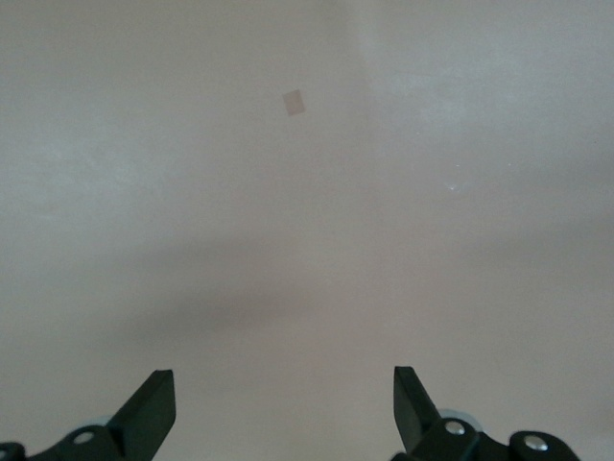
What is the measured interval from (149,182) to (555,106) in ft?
1.828

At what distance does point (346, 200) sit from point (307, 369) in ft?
0.875

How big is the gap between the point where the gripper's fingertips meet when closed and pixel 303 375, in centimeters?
43.9

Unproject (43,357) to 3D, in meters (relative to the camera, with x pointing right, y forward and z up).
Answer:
(-0.417, 0.577, -0.193)

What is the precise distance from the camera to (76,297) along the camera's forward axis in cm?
55.5

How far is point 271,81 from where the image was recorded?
486 mm

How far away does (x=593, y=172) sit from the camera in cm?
50.1

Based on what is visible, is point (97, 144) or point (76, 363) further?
point (76, 363)

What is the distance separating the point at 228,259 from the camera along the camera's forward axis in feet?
1.764

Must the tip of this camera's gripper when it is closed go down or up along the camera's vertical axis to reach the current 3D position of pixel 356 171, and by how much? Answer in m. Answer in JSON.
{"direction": "up", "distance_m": 0.148}

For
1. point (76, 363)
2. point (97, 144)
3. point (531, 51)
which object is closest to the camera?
point (531, 51)

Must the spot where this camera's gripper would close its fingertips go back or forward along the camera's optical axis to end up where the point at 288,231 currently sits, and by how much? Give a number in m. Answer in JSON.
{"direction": "forward", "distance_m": 0.363}

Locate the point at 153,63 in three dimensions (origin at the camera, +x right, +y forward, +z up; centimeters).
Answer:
(-20.5, 48.4, 22.4)

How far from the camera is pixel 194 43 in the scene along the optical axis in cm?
47.8

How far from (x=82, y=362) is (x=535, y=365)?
702mm

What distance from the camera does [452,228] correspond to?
521 millimetres

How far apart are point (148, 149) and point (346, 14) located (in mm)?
316

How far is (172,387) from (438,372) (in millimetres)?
508

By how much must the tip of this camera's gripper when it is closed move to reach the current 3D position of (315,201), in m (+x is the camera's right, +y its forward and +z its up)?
(0.017, 0.353, 0.109)

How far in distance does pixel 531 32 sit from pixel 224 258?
503 mm

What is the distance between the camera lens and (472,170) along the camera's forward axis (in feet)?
1.654

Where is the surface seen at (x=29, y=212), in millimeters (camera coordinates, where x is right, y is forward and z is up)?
(-403, 529, 32)

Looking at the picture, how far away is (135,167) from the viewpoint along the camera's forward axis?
20.19 inches

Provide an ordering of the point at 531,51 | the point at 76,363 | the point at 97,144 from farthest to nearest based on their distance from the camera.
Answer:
the point at 76,363 > the point at 97,144 > the point at 531,51

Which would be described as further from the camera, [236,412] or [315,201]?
[236,412]

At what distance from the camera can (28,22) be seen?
1.566 ft
